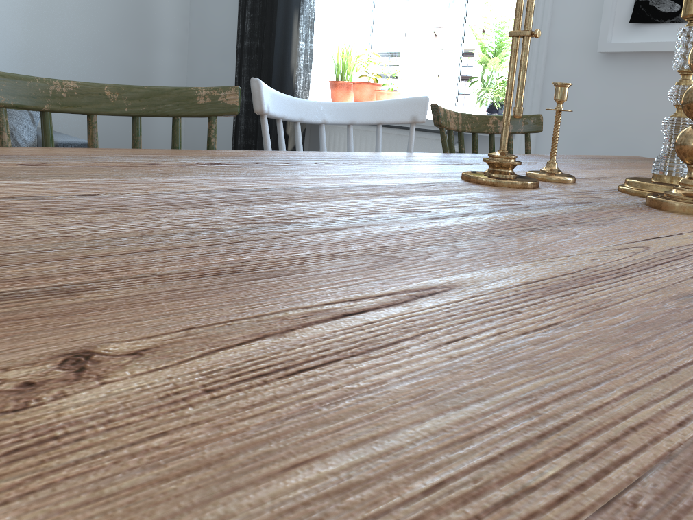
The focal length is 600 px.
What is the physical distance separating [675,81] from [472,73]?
1.35 meters

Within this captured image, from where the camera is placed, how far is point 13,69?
395cm

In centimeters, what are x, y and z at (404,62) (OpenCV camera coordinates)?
(35, -120, 358)

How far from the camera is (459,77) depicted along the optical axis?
3.28 meters

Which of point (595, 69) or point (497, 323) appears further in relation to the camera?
point (595, 69)

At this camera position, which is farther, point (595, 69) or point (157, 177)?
point (595, 69)

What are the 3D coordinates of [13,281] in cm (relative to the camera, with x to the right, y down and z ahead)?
(-16, 1, 30)

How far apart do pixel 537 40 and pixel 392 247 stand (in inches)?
87.9

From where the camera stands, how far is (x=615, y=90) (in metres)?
2.16

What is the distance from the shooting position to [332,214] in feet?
1.76

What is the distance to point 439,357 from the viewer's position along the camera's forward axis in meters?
0.25

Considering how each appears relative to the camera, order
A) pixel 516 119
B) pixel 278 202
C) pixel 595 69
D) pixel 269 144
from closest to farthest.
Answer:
pixel 278 202, pixel 269 144, pixel 516 119, pixel 595 69

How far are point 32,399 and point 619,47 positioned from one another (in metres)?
2.33

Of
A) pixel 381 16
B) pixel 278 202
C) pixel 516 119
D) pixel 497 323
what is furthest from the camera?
pixel 381 16

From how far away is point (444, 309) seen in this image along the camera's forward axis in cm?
30

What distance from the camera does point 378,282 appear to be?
13.4 inches

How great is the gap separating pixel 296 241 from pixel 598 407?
250 mm

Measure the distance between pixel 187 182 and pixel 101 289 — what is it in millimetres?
367

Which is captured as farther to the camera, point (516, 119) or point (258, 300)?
point (516, 119)

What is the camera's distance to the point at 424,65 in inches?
136

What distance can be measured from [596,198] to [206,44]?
4.19 metres

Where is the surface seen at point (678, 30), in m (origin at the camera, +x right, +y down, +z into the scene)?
(0.48, -0.33, 0.84)

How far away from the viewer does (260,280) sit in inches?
13.0
